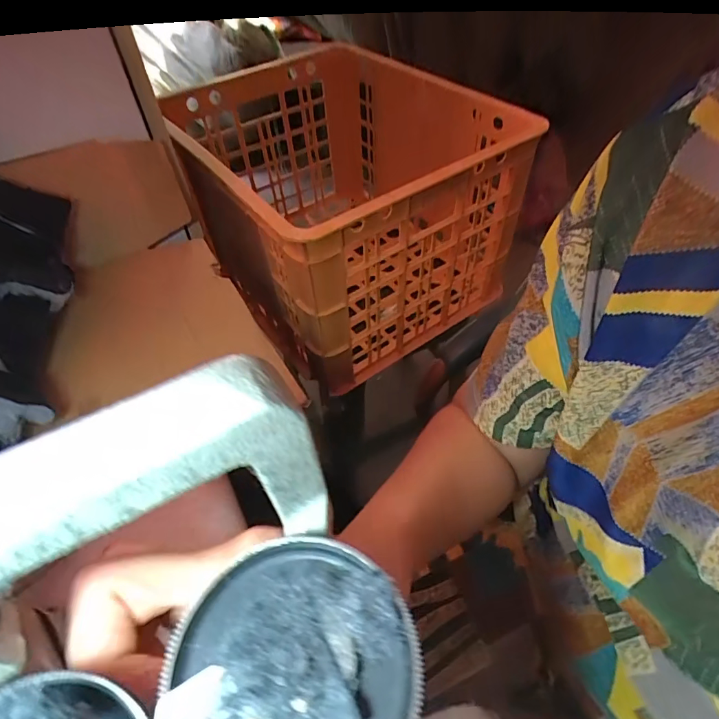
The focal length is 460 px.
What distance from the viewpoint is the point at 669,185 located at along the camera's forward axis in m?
0.190

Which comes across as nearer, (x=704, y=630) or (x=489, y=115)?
(x=704, y=630)

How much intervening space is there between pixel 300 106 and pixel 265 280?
1.084 ft

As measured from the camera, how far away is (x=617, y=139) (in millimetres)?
219

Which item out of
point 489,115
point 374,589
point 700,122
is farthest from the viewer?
point 489,115

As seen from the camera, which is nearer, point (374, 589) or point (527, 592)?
point (374, 589)

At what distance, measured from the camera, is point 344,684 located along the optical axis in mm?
102

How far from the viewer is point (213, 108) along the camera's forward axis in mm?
686

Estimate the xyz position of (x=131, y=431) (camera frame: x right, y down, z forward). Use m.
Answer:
(-0.047, 0.015, 0.093)

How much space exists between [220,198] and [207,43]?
1.112 meters

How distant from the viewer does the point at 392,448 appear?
940 millimetres

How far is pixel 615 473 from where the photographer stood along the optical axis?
26.7 cm

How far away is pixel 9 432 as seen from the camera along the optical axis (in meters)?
0.263

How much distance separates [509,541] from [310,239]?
332mm

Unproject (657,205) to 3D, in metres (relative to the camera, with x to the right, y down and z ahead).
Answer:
(0.126, -0.065, 0.194)

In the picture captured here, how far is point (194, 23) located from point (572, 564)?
1676 mm

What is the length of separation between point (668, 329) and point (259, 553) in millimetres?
196

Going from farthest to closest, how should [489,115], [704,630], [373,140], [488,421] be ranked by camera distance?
[373,140]
[489,115]
[488,421]
[704,630]

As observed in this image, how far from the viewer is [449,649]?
375mm

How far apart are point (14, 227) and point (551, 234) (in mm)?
356

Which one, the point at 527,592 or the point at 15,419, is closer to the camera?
the point at 15,419

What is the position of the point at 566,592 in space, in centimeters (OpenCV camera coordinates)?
(16.3, 18.2, 35.9)

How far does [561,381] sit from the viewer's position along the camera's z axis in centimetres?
27.0
